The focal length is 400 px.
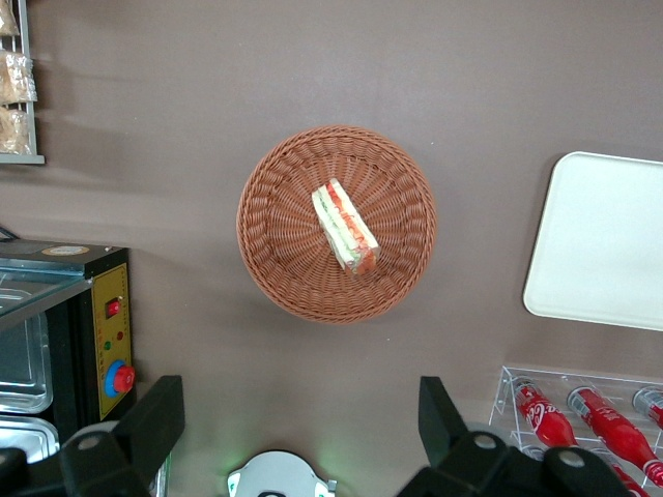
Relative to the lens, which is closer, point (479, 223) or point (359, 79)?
point (359, 79)

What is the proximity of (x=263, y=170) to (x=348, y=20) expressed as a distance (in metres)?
0.25

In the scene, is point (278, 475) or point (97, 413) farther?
point (278, 475)

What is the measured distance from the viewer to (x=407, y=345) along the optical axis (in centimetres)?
68.9

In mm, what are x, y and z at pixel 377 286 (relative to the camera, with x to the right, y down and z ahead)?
(69, 52, 642)

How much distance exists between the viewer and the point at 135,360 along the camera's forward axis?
71.0cm

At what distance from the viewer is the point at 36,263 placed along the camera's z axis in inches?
21.78

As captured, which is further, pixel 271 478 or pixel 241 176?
pixel 271 478

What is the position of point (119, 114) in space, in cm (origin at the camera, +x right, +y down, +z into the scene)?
(-33.2, -21.6, 61.7)

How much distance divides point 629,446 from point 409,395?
32.1 centimetres

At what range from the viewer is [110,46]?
0.59 meters

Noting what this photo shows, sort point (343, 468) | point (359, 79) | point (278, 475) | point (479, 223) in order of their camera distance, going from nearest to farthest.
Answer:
point (359, 79)
point (479, 223)
point (278, 475)
point (343, 468)

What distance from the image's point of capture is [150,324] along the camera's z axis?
2.279 ft

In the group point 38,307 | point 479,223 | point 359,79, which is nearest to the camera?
point 38,307

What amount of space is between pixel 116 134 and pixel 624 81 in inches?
30.26

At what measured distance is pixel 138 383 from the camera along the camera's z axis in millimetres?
720

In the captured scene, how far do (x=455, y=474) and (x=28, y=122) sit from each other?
751 millimetres

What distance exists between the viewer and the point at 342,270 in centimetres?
64.8

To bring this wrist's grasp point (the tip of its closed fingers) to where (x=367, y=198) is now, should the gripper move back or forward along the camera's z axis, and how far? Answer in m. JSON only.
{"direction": "forward", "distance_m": 0.461}

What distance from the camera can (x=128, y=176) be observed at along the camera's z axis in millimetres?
639

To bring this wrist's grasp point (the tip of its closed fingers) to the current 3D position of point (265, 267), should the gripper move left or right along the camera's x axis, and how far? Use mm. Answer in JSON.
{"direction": "left", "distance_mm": 94}

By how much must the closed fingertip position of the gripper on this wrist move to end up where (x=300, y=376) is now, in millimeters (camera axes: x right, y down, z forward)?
(-47, 164, 545)

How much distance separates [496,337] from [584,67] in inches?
17.09

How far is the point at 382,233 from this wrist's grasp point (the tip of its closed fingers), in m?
0.49

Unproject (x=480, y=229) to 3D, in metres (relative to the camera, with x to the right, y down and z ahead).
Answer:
(0.233, -0.039, 0.640)

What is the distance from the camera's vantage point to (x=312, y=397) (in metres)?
0.72

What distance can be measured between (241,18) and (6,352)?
1.954 ft
